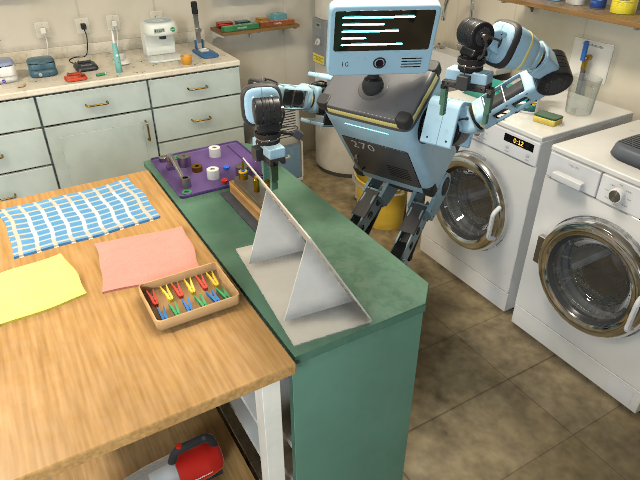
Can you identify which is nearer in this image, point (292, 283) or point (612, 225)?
point (292, 283)

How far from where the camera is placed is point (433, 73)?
1737mm

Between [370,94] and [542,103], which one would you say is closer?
[370,94]

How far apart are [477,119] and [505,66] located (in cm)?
27.2

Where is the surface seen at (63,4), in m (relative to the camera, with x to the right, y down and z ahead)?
(-1.330, -1.221, 2.911)

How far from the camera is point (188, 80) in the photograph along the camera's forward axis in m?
2.902

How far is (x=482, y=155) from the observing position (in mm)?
2381

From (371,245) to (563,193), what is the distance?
91.5cm

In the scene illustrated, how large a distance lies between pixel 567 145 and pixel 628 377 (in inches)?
34.02

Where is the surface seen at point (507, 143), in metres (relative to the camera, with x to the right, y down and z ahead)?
(0.747, -0.385, 2.238)

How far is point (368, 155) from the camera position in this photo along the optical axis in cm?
201.5

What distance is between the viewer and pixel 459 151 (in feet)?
8.212

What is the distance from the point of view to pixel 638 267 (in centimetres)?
182.5

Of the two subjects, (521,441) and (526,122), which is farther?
(526,122)

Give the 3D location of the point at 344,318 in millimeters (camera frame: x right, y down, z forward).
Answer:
(56, 180, 1288)

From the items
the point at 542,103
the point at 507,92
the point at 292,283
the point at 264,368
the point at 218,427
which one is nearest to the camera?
the point at 264,368

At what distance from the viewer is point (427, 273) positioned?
281.1cm

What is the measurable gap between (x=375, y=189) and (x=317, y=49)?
150.8 cm

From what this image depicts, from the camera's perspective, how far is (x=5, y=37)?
2.849 metres

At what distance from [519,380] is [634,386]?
1.295ft

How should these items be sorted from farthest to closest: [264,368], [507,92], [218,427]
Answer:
[218,427], [507,92], [264,368]

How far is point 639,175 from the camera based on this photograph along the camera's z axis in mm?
1814

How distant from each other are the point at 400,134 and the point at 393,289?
59.6cm
